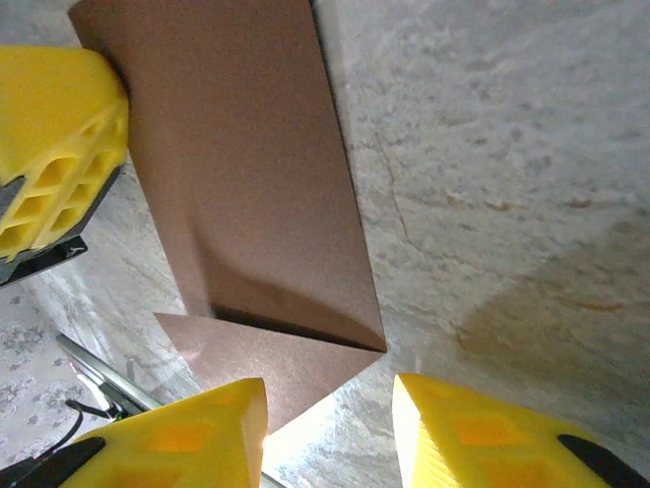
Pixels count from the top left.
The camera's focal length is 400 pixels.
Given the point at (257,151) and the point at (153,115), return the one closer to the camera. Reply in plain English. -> Checking the point at (257,151) against the point at (153,115), the one with less depth is the point at (257,151).
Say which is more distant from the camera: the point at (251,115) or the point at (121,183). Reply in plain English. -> Ranking the point at (251,115) and the point at (121,183) by depth, the farther comes out as the point at (121,183).
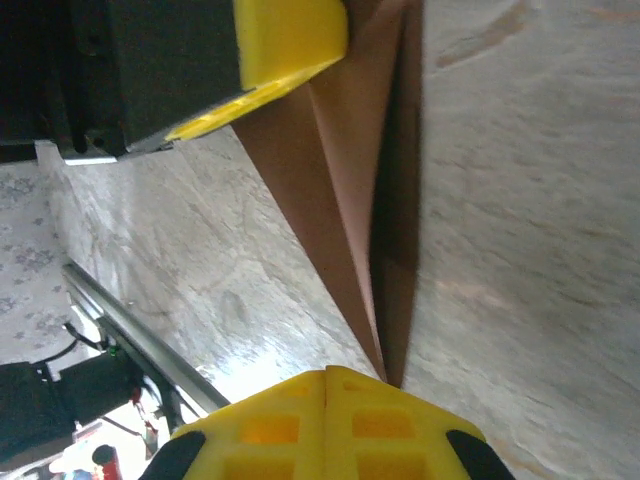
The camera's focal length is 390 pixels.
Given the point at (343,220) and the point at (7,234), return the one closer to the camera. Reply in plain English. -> Checking the point at (343,220) against the point at (7,234), the one with less depth is the point at (343,220).
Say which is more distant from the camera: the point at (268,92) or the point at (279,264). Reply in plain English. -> Ranking the point at (268,92) and the point at (279,264) by depth, the farther comes out as the point at (279,264).
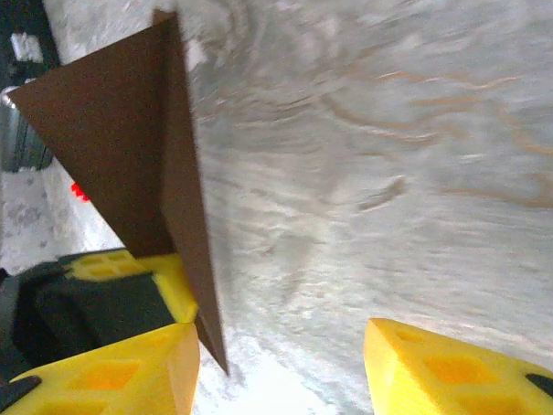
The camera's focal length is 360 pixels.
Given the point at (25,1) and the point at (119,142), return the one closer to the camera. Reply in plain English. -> Checking the point at (25,1) against the point at (119,142), the one with less depth is the point at (119,142).
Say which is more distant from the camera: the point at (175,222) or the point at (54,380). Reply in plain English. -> Ranking the point at (175,222) and the point at (54,380) by depth, the farther comes out as the point at (175,222).
